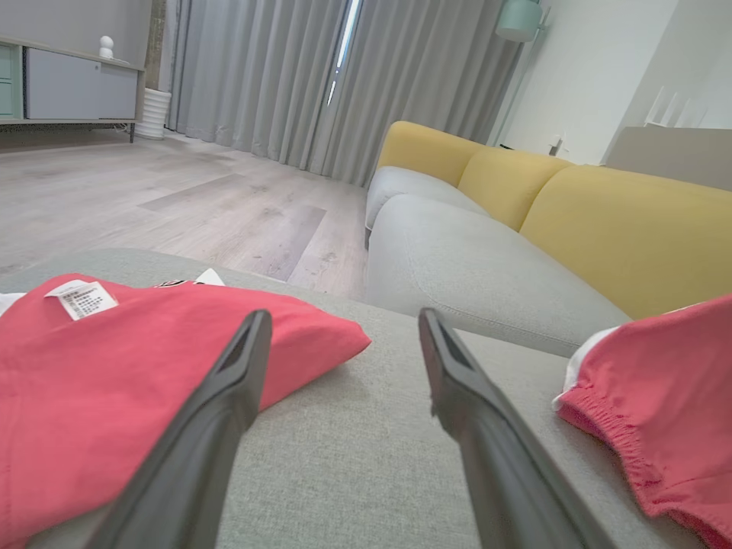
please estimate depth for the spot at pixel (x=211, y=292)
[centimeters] 24.9 centimeters
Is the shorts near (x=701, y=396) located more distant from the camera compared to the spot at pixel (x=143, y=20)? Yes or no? No
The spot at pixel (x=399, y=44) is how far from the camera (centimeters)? 322.8 centimeters
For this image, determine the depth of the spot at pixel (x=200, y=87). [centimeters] 331.2 centimeters
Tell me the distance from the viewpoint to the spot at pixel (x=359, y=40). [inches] 126.6 inches
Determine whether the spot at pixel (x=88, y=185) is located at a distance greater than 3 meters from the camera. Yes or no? No
